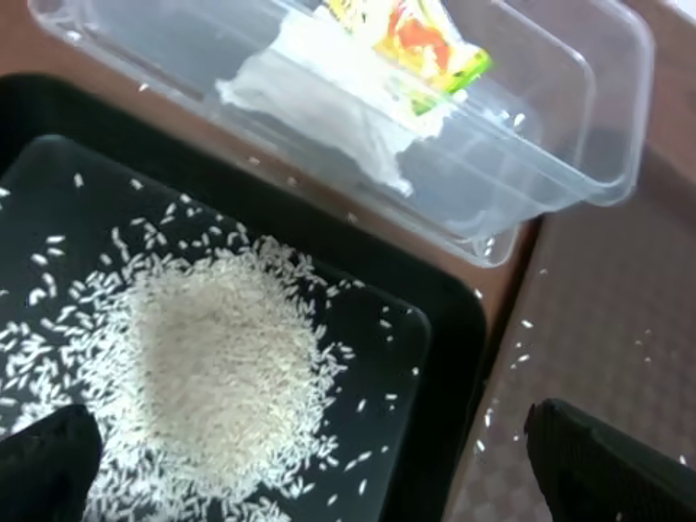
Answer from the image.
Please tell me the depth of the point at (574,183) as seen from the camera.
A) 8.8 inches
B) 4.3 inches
A
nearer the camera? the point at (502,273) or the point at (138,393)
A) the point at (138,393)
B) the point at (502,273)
A
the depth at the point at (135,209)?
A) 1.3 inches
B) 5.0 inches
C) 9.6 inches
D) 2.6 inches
C
